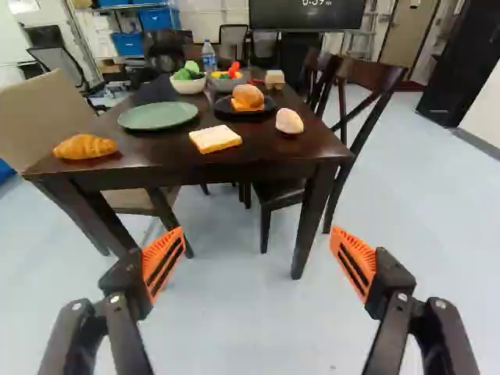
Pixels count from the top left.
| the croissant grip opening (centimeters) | 6.1 |
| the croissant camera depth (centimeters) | 43.5 |
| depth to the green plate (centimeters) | 65.1 |
